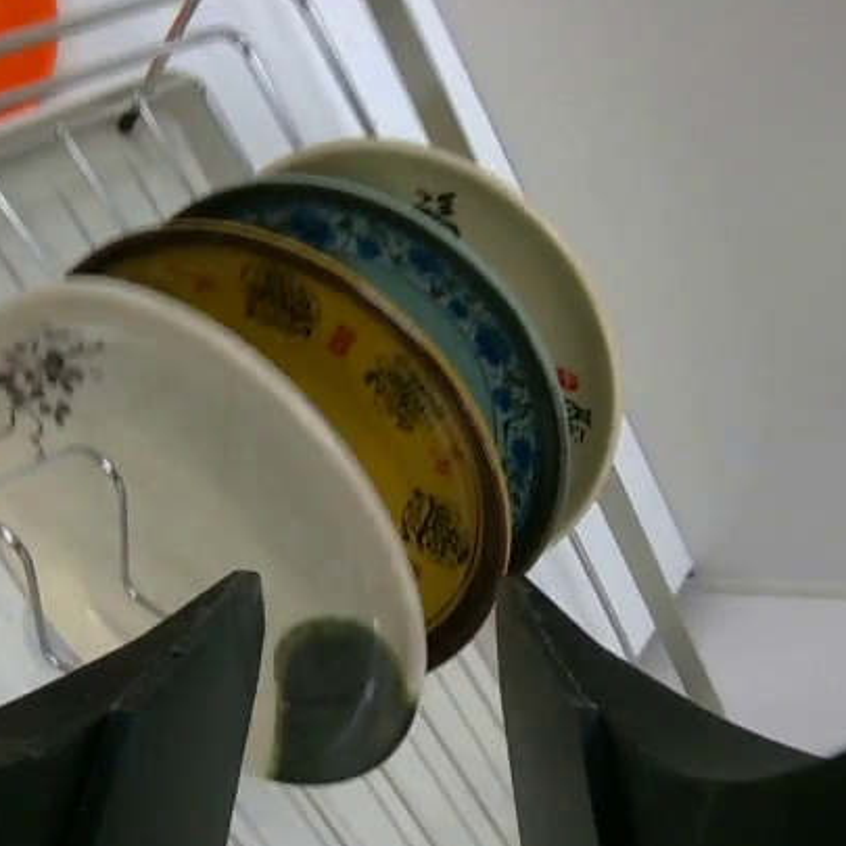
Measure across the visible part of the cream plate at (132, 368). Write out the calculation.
Actual span ≈ 14.1 cm
Edge pixels: (0, 308), (390, 753)
Span in pixels = √((390 − 0)² + (753 − 308)²) = 592 px
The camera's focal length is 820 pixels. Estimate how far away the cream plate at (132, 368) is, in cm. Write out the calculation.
Distance = focal length × actual span / span in pixels = 820 × 14.1 / 592 = 19.5 cm
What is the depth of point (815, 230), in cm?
40.3
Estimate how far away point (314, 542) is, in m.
0.185
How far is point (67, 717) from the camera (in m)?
0.082
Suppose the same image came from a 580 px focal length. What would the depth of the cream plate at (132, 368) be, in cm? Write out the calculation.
Distance = focal length × actual span / span in pixels = 580 × 14.1 / 592 = 13.8 cm
